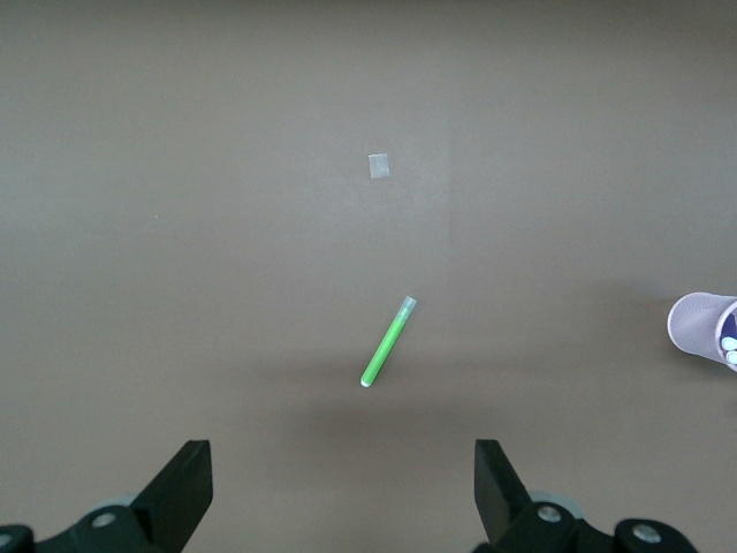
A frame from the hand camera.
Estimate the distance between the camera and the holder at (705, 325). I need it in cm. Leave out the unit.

49.8

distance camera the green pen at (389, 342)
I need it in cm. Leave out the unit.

57.9

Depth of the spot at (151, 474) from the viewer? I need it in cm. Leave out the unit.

61.0

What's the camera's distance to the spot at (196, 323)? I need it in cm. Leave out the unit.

59.5

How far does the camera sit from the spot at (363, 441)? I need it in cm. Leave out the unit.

59.6

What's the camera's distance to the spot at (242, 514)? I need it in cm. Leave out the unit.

60.9

